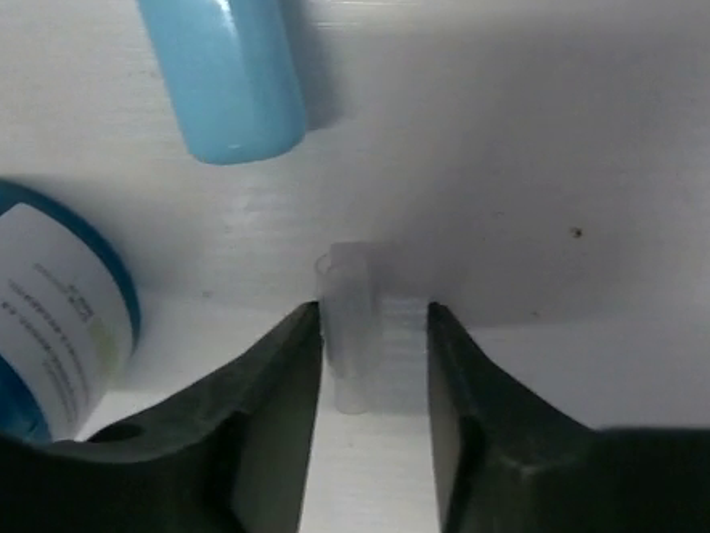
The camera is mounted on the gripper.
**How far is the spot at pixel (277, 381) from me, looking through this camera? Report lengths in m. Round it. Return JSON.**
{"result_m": 0.11}

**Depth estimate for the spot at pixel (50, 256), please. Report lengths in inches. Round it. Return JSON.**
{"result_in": 5}

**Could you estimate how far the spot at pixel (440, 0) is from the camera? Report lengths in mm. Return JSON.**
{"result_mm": 110}

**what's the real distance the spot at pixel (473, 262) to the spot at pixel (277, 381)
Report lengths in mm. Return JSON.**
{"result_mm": 54}

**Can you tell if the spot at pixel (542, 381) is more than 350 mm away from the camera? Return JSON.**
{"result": false}

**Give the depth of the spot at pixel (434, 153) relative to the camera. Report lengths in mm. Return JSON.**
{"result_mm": 125}

